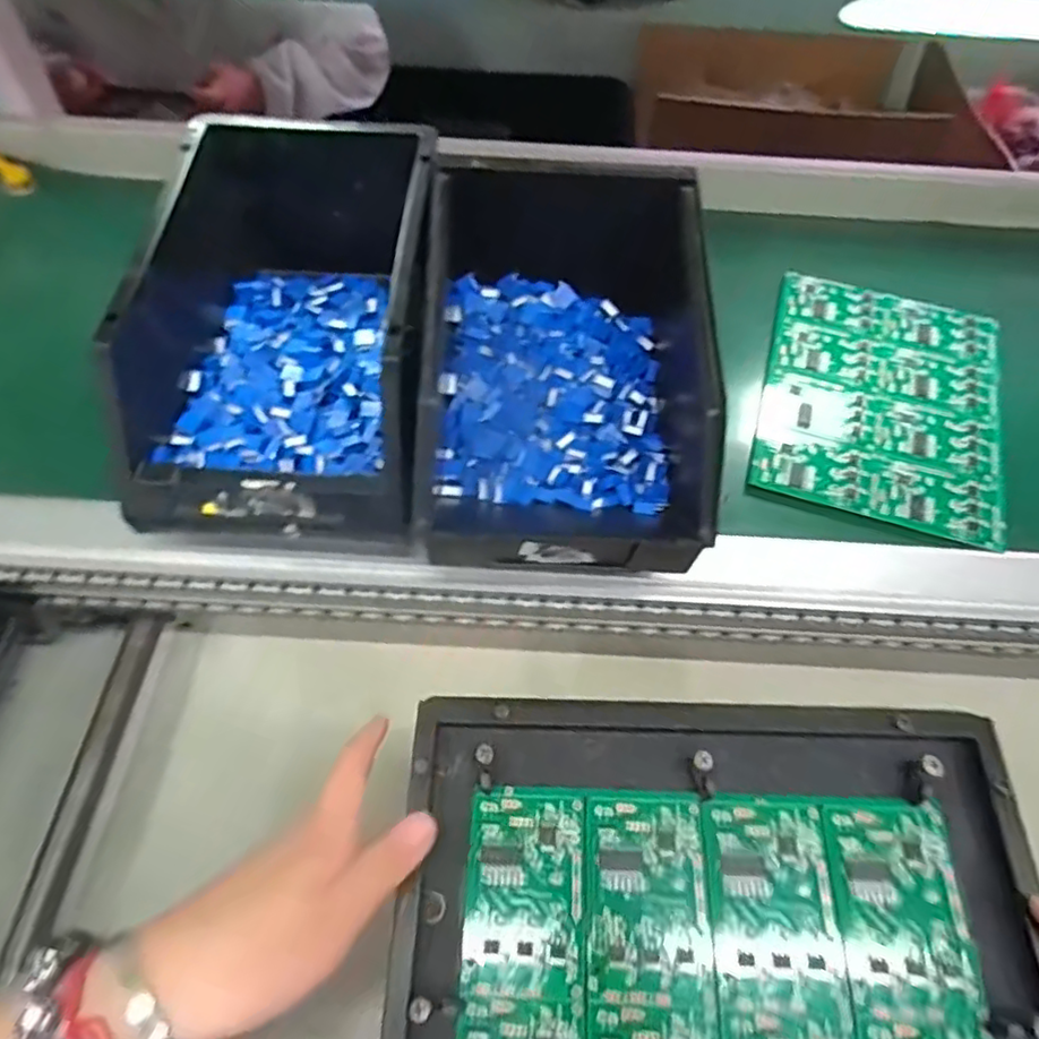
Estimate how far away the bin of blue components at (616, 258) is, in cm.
40.4
